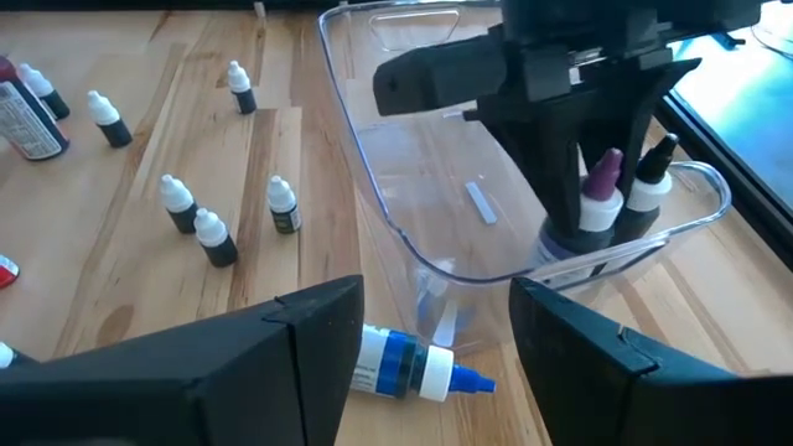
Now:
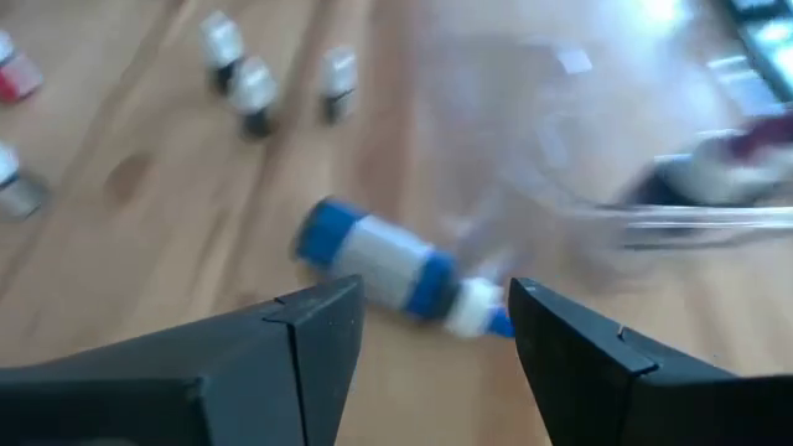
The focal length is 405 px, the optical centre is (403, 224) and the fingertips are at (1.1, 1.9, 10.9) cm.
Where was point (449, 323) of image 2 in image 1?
[421, 389]
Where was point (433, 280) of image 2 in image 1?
[399, 358]
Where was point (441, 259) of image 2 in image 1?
[400, 339]
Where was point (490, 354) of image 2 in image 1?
[461, 409]
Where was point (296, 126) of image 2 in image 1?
[257, 246]
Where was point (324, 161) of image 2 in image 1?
[288, 268]
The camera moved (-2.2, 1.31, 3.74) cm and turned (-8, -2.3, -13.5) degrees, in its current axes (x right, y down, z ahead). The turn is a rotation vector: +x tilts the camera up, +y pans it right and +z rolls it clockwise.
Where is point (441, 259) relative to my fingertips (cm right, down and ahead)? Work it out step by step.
In image 1: (400, 339)
Lens distortion: small
Without the rotation = (400, 339) rotated by (8, 2.3, 13.5) degrees = (397, 278)
Shift in x = 397 - 441 = -44 px
Pixels from centre = 397 - 403 = -6 px
Depth = (focal length * move right - pixels from centre * move ahead) / shift = (405 * (-2.2) - (-6) * 3.74) / (-44) = (-891 - (-22.44)) / (-44) = -868.56 / (-44) = 19.7 cm
Right of the camera = (x - centre x) * depth / focal length = (441 - 403) * 19.7 / 405 = 1.8 cm
Down from the camera = (y - centre y) * depth / focal length = (259 - 224) * 19.7 / 405 = 1.7 cm
Offset = (right, down, depth) - fingertips = (1.8, 1.7, 19.7) - (1.1, 1.9, 10.9) = (0.7, -0.2, 8.8) cm
Would closing now pinch that exact spot? no
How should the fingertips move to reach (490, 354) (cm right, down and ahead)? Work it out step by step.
In image 1: (461, 409)
Lens distortion: small
Without the rotation = (461, 409) rotated by (8, 2.3, 13.5) degrees = (438, 355)
Shift in x = 438 - 490 = -52 px
Pixels from centre = 438 - 403 = 35 px
Depth = (focal length * move right - pixels from centre * move ahead) / shift = (405 * (-2.2) - 35 * 3.74) / (-52) = (-891 - 130.9) / (-52) = -1021.9 / (-52) = 19.7 cm
Right of the camera = (x - centre x) * depth / focal length = (490 - 403) * 19.7 / 405 = 4.2 cm
Down from the camera = (y - centre y) * depth / focal length = (354 - 224) * 19.7 / 405 = 6.3 cm
Offset = (right, down, depth) - fingertips = (4.2, 6.3, 19.7) - (1.1, 1.9, 10.9) = (3.1, 4.4, 8.8) cm
Would closing now pinch that exact spot? no
